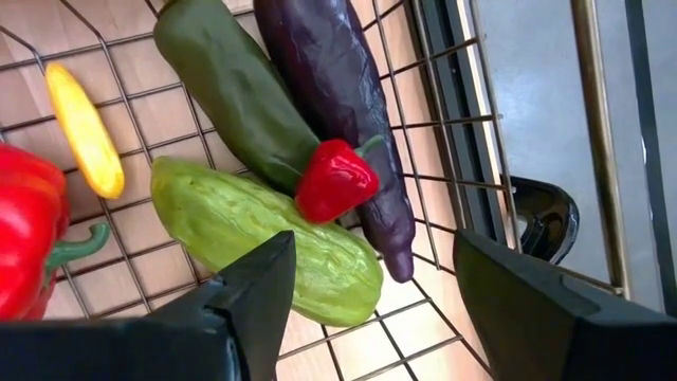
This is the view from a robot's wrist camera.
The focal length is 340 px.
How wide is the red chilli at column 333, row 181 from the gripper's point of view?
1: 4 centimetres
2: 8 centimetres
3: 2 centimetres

1

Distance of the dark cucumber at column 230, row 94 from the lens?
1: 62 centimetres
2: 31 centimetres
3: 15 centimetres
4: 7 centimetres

3

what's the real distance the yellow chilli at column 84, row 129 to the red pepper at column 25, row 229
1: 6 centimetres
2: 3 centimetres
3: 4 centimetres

1

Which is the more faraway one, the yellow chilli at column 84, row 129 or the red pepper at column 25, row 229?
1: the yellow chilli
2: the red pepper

1

